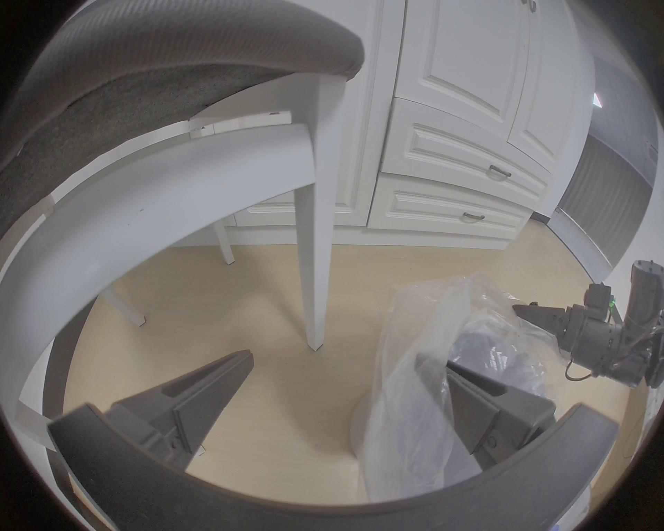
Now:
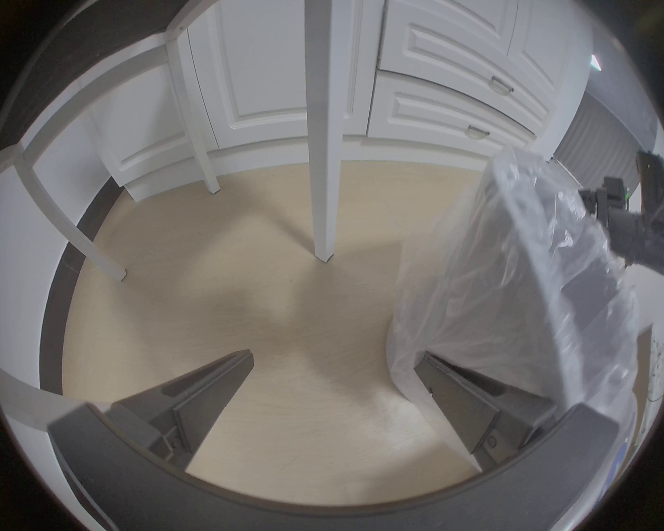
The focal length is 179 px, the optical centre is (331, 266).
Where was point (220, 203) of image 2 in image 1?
[233, 277]
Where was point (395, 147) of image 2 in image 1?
[392, 235]
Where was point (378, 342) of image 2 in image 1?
[348, 421]
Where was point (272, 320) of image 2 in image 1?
[267, 393]
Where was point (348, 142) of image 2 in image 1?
[351, 230]
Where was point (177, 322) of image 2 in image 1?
hidden
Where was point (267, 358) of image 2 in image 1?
[260, 422]
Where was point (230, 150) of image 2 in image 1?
[246, 227]
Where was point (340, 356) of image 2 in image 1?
[317, 428]
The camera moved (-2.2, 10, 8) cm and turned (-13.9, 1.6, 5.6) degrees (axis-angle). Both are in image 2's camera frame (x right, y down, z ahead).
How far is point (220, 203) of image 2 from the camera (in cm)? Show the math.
In image 1: (233, 277)
Lens distortion: too large to triangulate
Estimated depth ≈ 38.9 cm
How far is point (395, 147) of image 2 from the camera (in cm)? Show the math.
In image 1: (392, 235)
Lens distortion: too large to triangulate
Estimated depth ≈ 47.1 cm
